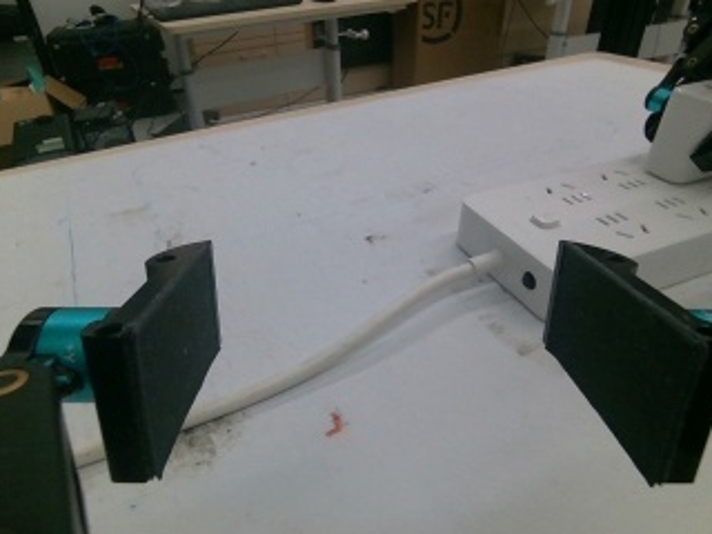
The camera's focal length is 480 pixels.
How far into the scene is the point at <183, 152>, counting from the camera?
about 431 mm
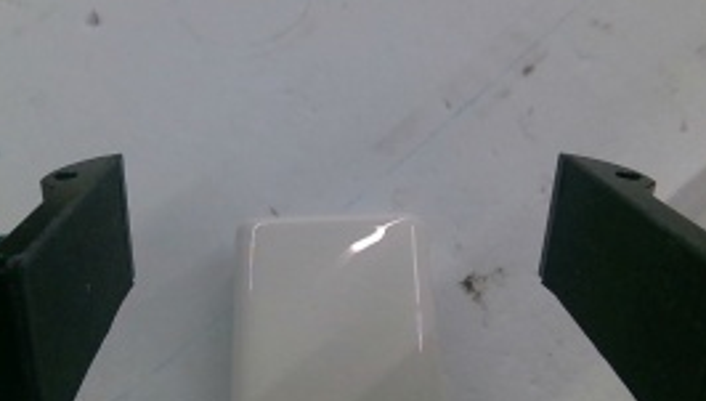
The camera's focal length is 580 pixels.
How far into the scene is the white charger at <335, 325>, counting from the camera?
about 130 mm
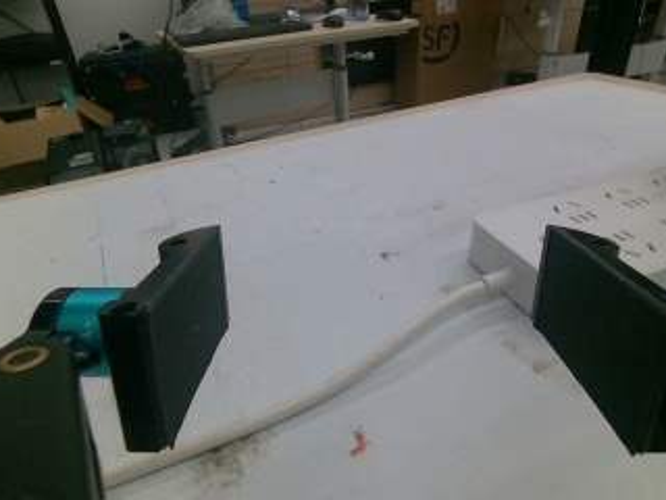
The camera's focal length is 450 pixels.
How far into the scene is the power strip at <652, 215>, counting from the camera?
about 260 mm
